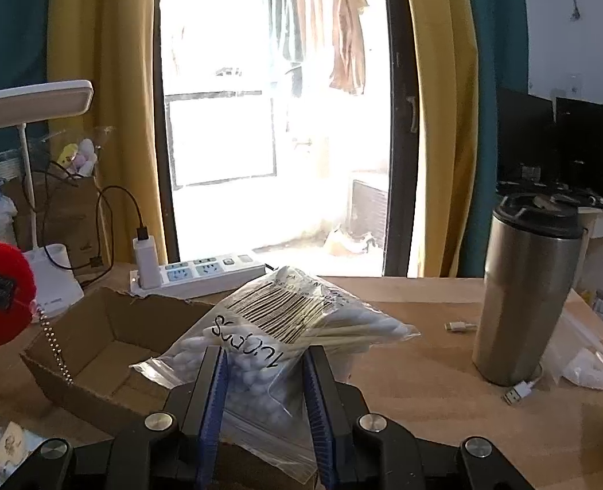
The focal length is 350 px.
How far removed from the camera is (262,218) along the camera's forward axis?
1879 mm

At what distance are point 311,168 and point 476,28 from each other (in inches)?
41.74

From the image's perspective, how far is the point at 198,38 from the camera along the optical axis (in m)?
1.361

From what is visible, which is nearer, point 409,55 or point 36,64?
point 36,64

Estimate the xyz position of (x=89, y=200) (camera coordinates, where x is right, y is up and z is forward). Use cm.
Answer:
(-32.4, 7.3, 47.3)

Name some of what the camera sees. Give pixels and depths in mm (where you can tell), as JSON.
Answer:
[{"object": "smooth wooden desk", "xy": [441, 404], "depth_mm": 269}, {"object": "brushed metal tumbler", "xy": [527, 289], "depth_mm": 243}, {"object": "glossy clear plastic bag", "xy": [269, 346]}, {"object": "matt cardboard box", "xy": [97, 341], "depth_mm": 315}]

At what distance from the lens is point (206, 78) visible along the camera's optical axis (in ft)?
4.743

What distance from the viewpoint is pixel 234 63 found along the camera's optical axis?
143.1 cm

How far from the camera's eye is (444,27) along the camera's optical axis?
757mm

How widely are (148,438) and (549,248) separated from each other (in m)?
0.278

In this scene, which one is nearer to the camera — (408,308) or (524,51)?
(408,308)

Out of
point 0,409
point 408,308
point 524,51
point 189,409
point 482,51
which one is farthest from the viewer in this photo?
point 524,51

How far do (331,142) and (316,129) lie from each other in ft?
0.316

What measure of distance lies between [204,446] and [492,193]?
1105 mm

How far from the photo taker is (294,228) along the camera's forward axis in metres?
1.884

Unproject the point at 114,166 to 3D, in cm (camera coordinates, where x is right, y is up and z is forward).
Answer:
(-33.3, 14.7, 56.3)

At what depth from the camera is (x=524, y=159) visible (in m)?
1.336

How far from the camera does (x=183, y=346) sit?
12.9cm
